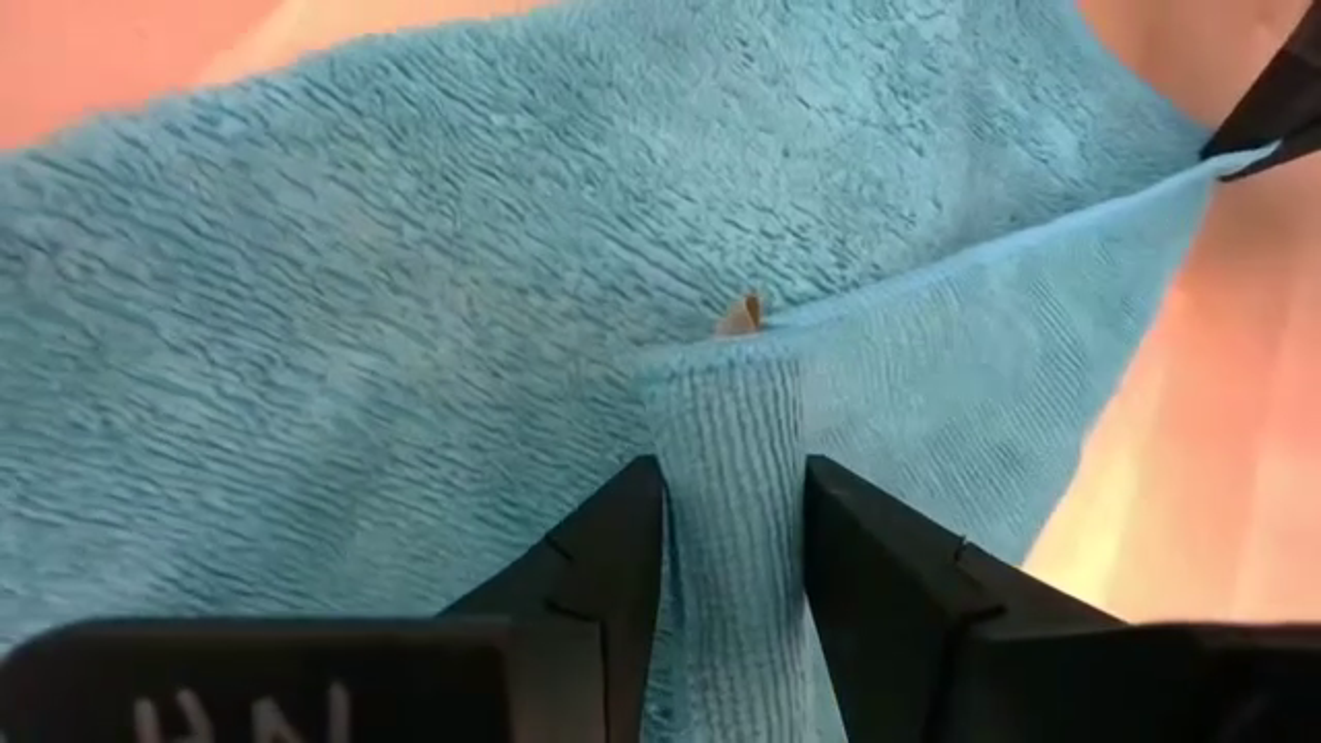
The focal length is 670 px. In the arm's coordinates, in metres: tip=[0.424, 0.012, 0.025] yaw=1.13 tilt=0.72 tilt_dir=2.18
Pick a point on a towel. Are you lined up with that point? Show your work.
Towel: at (378, 267)
Where the gripper would land, going straight down: (668, 505)
Offset right in the image ≈ -0.056 m
Offset up in the image ≈ 0.040 m
Image right, in the arm's axes = (cos(yaw), sin(yaw)) = (cos(1.13), sin(1.13)) = (0.427, 0.904)
Image up, in the arm's axes = (-sin(yaw), cos(yaw)) = (-0.904, 0.427)
Move = offset right * image right + offset up * image up = -0.056 * (0.427, 0.904) + 0.040 * (-0.904, 0.427) = (-0.060, -0.034) m
Target = tip + move = (0.424, 0.012) + (-0.060, -0.034) = (0.364, -0.022) m
Distance to move = sqrt((-0.060)^2 + (-0.034)^2) = 0.069 m
Lined up (within 0.02 m)? 0.069 >= 0.02, so no
